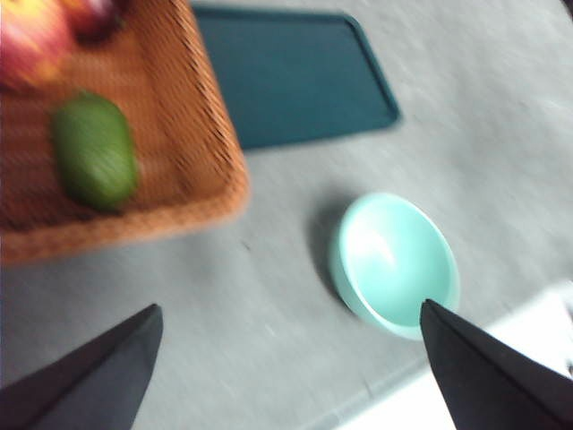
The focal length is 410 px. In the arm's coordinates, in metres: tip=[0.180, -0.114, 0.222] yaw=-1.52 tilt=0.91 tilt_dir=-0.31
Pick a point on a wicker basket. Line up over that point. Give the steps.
Wicker basket: at (192, 179)
Spot straight below the gripper: (176, 378)
Error right in the picture ≈ -0.009 m (as if seen from straight overhead; perspective puts the point's pixel right of the landing spot)
Error up in the picture ≈ 0.149 m
Picture right, in the arm's axes = (cos(yaw), sin(yaw)) = (cos(-1.52), sin(-1.52)) = (0.051, -0.999)
Picture up, in the arm's axes = (-sin(yaw), cos(yaw)) = (0.999, 0.051)
Move = error right * picture right + error up * picture up = -0.009 * (0.051, -0.999) + 0.149 * (0.999, 0.051) = (0.148, 0.017) m
New position = tip + move = (0.180, -0.114) + (0.148, 0.017) = (0.328, -0.097) m
Distance to move = sqrt(0.148^2 + 0.017^2) = 0.149 m
Already lined up (within 0.02 m)? 0.149 >= 0.02, so no
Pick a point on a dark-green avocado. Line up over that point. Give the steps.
Dark-green avocado: at (93, 162)
Spot straight below the gripper: (176, 378)
Error right in the picture ≈ -0.077 m
Error up in the picture ≈ 0.118 m
Picture right, in the arm's axes = (cos(yaw), sin(yaw)) = (cos(-1.52), sin(-1.52)) = (0.051, -0.999)
Picture up, in the arm's axes = (-sin(yaw), cos(yaw)) = (0.999, 0.051)
Move = error right * picture right + error up * picture up = -0.077 * (0.051, -0.999) + 0.118 * (0.999, 0.051) = (0.114, 0.083) m
New position = tip + move = (0.180, -0.114) + (0.114, 0.083) = (0.294, -0.031) m
Distance to move = sqrt(0.114^2 + 0.083^2) = 0.141 m
Already lined up (within 0.02 m)? 0.141 >= 0.02, so no
